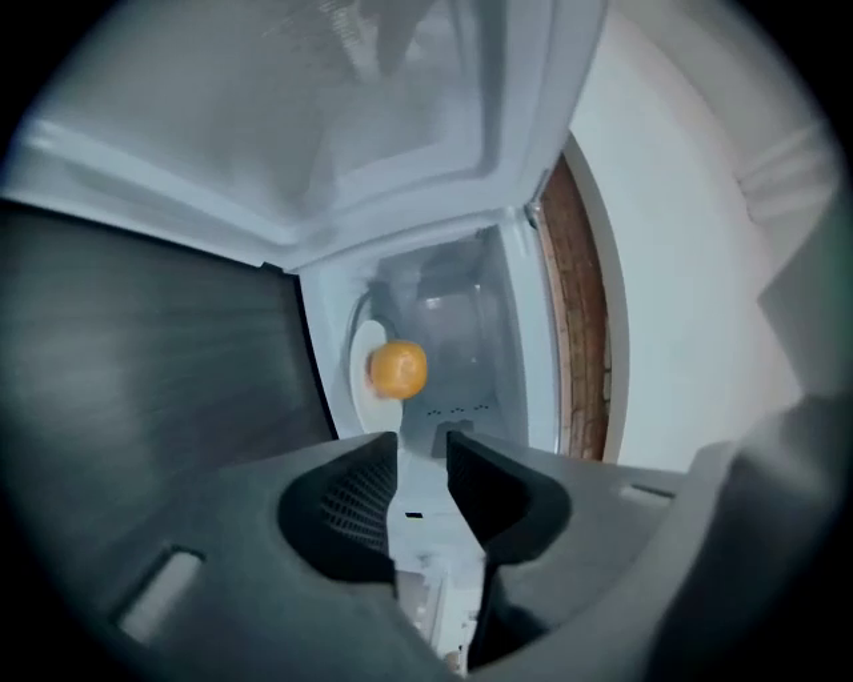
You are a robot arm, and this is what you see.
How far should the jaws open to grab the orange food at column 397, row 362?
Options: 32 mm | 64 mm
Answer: 64 mm
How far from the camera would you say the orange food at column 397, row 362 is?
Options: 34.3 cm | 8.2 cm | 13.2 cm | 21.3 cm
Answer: 21.3 cm
